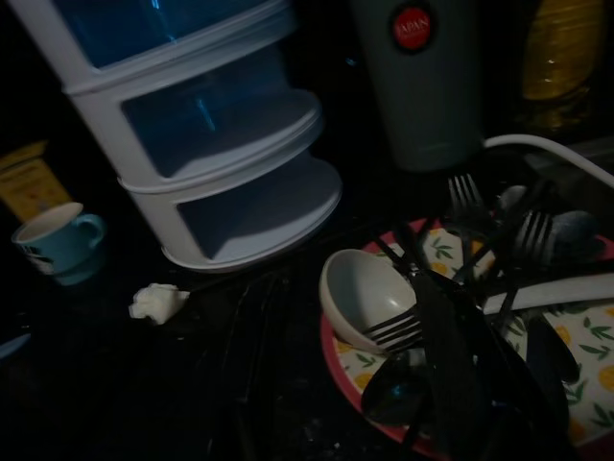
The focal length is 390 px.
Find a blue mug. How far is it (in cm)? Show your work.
Pixel: (58, 241)
Edges: (40, 214), (97, 271)
Size in the image = sqrt((97 - 40)^2 + (271 - 214)^2) = 81 px
Physical size ≈ 10.0 cm
Depth = focal length * physical size / size in the image = 390 * 10.0 / 81 = 48.1 cm
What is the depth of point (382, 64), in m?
0.42
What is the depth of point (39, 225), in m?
0.48
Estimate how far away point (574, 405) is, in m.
0.21
